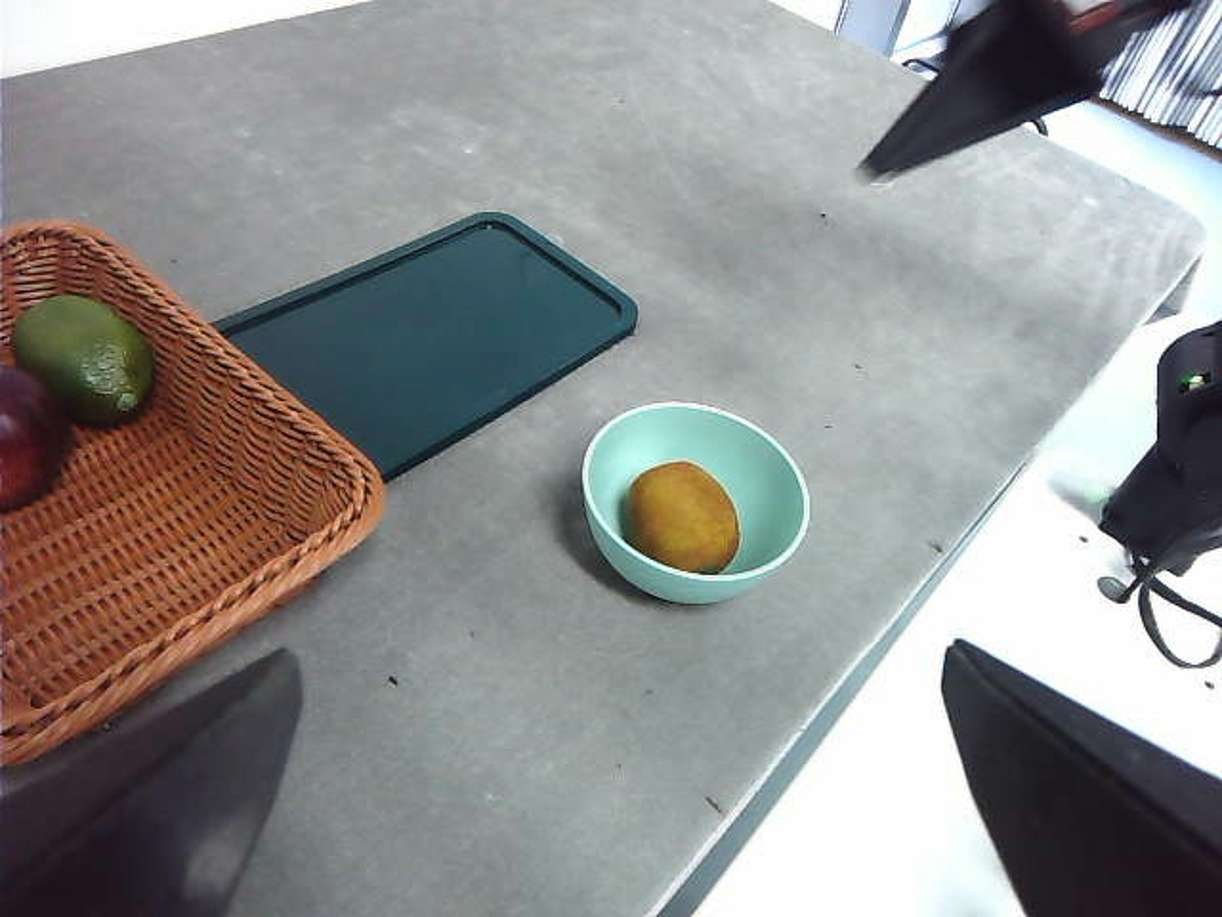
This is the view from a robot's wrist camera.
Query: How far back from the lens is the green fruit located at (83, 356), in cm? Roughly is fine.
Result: about 43 cm
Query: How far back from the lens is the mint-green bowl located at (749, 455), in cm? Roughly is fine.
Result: about 49 cm
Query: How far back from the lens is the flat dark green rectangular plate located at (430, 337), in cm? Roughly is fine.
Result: about 57 cm
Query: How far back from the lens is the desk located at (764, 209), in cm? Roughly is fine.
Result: about 76 cm
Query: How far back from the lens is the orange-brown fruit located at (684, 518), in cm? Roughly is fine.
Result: about 45 cm
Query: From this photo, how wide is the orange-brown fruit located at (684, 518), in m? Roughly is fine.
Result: about 0.06 m
